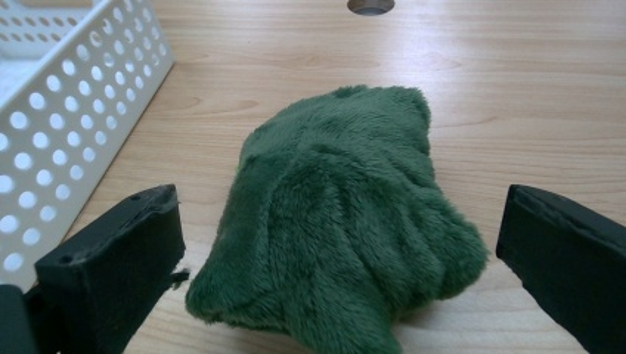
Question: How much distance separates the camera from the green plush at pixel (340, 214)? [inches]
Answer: 4.5in.

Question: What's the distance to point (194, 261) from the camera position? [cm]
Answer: 18.4cm.

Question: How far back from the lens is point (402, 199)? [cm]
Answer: 12.0cm.

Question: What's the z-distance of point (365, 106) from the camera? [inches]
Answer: 6.0in.

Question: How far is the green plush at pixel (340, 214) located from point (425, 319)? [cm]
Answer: 8.5cm.

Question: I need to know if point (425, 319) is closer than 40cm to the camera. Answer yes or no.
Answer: Yes.

